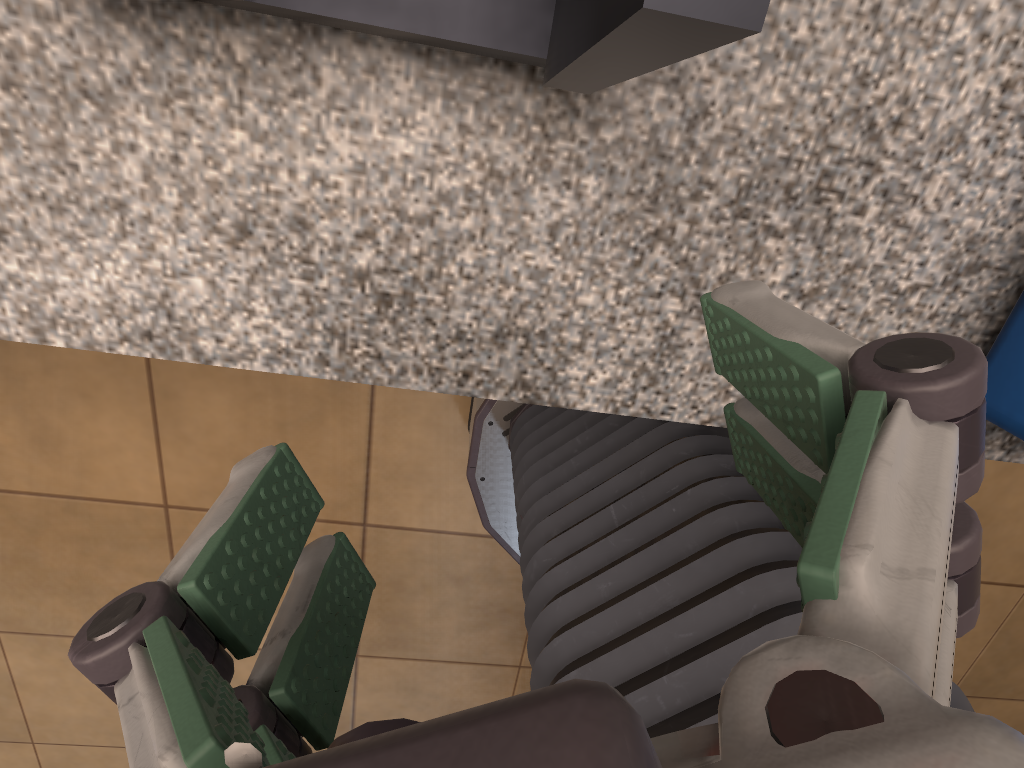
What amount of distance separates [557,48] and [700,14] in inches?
4.85

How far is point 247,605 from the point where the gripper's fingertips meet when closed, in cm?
6.5

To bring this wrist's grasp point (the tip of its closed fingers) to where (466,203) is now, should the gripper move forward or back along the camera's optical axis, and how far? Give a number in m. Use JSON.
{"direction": "forward", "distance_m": 0.144}

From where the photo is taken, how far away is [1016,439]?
1.172 feet

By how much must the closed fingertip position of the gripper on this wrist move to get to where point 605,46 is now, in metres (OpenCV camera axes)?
(0.019, -0.096, -0.012)

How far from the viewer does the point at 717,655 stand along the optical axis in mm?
380

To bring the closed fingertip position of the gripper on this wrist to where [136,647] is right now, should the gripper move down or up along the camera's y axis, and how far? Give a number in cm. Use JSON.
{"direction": "down", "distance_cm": 2.0}

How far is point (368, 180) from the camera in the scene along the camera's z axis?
27.1 cm

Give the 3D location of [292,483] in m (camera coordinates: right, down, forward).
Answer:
(-0.052, 0.024, 0.129)

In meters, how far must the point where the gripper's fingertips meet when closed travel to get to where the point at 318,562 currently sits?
0.056

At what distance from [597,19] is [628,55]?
1.1 centimetres

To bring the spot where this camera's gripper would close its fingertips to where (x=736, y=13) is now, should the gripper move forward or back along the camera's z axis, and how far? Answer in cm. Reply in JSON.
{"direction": "back", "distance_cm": 4.8}

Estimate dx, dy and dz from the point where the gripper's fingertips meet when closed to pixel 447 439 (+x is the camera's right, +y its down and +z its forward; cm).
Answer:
(-14.6, 10.4, 107.6)

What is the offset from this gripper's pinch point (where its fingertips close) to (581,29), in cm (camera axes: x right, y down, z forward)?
(1.6, -11.4, 1.0)

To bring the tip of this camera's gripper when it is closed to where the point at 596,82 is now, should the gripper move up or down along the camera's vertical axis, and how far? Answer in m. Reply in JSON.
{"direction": "up", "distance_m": 0.124}

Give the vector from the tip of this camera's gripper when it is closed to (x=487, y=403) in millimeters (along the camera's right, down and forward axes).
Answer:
(-42, 12, 756)

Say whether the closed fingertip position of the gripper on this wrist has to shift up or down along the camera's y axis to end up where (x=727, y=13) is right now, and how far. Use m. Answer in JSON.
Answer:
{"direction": "up", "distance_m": 0.079}

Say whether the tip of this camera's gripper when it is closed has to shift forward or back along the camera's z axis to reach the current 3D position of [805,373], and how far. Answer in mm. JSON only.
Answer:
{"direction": "back", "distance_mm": 50}

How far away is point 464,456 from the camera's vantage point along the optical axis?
123.1 cm
